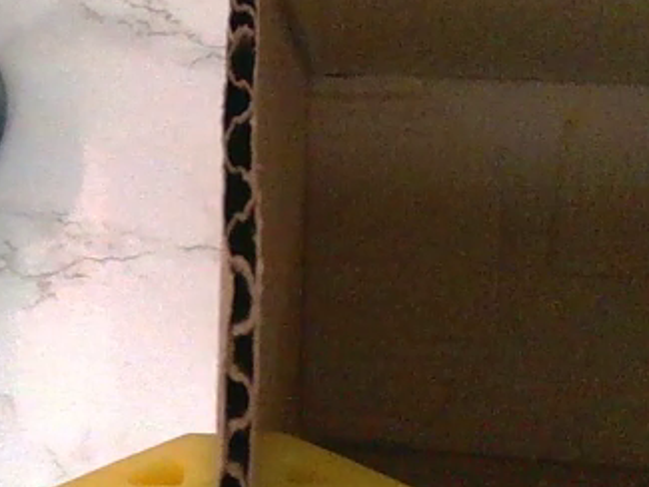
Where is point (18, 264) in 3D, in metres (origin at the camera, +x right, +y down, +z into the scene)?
(-0.119, 0.008, 0.294)

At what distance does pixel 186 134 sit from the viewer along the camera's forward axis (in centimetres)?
30.1

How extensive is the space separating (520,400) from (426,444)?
0.029 m

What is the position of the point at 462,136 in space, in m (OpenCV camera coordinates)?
(0.037, -0.029, 0.219)

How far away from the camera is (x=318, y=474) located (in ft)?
0.266

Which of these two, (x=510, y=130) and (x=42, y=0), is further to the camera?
(x=42, y=0)

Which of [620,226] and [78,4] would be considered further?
[78,4]

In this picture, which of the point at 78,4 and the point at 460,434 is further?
the point at 78,4

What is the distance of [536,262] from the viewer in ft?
0.739

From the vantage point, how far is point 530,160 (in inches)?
8.70

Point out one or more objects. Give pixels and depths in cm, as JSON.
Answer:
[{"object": "express box", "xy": [548, 260], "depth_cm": 22.5}, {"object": "marble table", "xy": [48, 420], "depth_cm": 28.5}]

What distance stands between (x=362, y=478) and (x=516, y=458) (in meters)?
0.159

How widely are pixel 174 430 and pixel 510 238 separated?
0.462 feet

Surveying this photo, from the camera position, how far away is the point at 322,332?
224 mm

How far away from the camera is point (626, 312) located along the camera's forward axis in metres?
0.228

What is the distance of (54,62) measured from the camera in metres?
0.306

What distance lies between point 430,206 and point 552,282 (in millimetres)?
40

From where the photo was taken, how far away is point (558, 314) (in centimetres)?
22.6
